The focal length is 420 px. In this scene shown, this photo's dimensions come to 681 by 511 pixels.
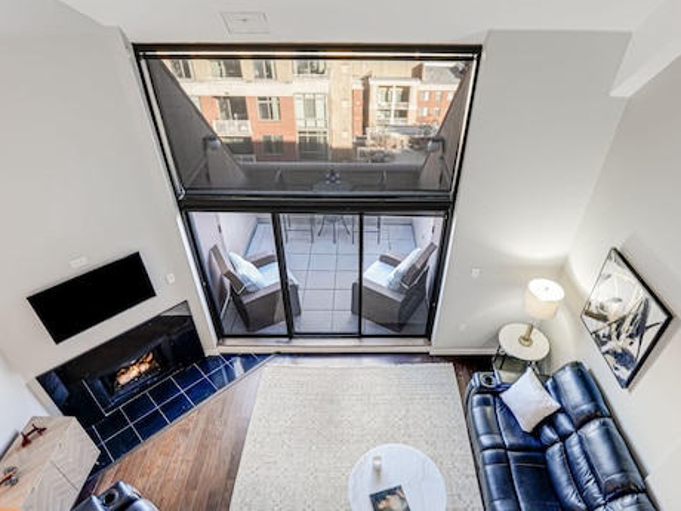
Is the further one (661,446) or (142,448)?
(142,448)

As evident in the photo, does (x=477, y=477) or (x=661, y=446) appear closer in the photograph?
(x=661, y=446)

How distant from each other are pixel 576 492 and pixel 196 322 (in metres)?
4.20

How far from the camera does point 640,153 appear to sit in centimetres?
321

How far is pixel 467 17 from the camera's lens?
9.91 feet

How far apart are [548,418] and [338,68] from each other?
11.9 ft

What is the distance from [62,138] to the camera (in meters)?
3.45

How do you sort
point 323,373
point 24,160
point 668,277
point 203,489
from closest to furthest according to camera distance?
1. point 668,277
2. point 24,160
3. point 203,489
4. point 323,373

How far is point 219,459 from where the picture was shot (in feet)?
14.0

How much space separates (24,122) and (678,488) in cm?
527

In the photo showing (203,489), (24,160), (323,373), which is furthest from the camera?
(323,373)

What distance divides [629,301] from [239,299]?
13.6ft

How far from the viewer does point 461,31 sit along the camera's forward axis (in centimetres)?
319

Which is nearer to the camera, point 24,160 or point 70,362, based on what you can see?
point 24,160

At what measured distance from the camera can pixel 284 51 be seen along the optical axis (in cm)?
345

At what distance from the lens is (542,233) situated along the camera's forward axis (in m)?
4.21

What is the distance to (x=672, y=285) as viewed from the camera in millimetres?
2813

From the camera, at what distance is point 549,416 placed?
373 cm

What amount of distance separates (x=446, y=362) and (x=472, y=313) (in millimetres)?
763

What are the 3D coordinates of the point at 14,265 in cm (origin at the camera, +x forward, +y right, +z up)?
(360, -265, -9)

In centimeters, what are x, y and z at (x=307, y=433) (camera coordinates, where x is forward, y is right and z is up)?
(443, -34, -189)

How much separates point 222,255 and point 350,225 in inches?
62.8

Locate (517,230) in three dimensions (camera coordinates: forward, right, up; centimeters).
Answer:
(421, 181, 25)
